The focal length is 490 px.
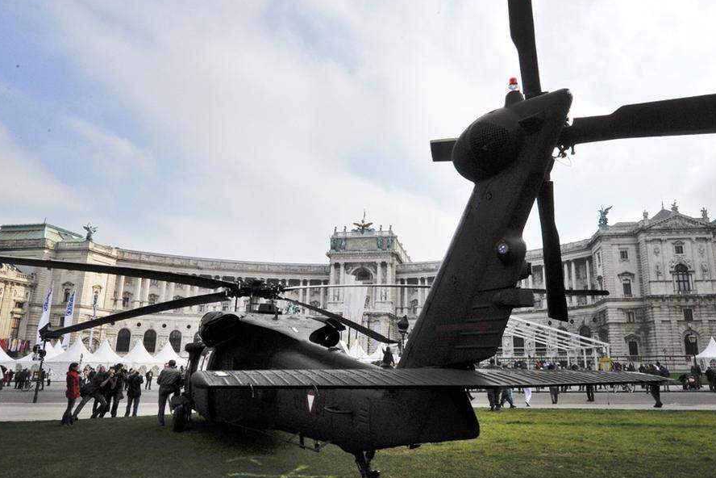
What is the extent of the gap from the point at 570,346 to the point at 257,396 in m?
35.4

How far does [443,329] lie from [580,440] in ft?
32.2

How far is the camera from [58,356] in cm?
4057

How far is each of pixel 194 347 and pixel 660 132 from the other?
12.6 meters

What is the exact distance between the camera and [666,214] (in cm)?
7374

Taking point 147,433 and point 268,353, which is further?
point 147,433

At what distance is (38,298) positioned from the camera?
7737cm

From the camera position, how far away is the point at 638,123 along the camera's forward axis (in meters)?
4.35

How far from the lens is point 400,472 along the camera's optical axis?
8615 mm

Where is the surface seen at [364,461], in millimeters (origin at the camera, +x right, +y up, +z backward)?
(69, -2690, -5975)

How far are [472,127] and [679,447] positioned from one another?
418 inches

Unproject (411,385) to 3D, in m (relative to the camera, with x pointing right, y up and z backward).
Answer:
(0.45, -1.24, -4.17)

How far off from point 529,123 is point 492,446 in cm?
920

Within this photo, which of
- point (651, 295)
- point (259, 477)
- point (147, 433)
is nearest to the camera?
point (259, 477)

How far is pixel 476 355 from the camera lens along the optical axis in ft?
16.0

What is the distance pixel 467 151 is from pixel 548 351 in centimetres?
6795

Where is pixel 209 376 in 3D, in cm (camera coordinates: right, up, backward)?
(-120, -111, -395)

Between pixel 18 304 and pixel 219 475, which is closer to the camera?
pixel 219 475

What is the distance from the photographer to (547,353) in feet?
224

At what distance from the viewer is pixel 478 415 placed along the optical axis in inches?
797

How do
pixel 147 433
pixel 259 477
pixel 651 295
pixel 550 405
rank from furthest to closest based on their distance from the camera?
pixel 651 295 > pixel 550 405 > pixel 147 433 > pixel 259 477

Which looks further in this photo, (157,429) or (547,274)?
(157,429)

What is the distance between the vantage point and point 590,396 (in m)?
27.1
